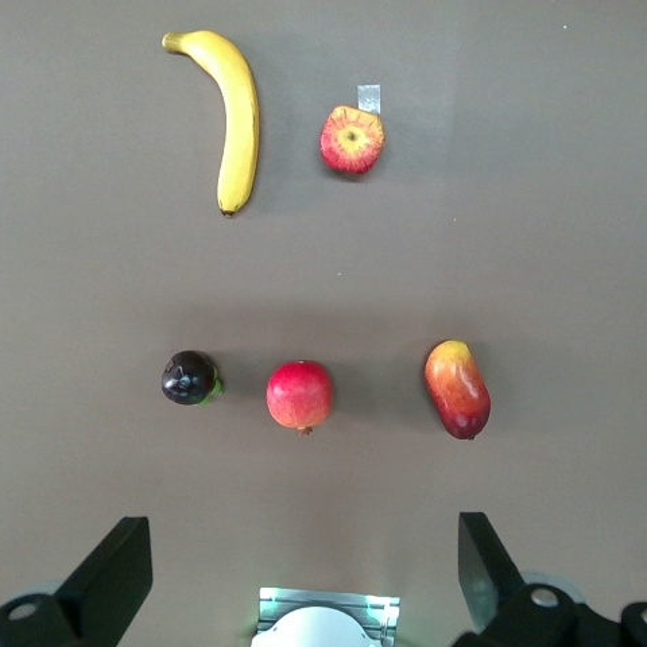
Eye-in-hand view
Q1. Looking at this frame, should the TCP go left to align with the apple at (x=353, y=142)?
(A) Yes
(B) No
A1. B

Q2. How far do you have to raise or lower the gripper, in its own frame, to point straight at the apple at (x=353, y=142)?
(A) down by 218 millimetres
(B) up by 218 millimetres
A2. B

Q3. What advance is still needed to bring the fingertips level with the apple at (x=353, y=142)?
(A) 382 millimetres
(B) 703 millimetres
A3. A

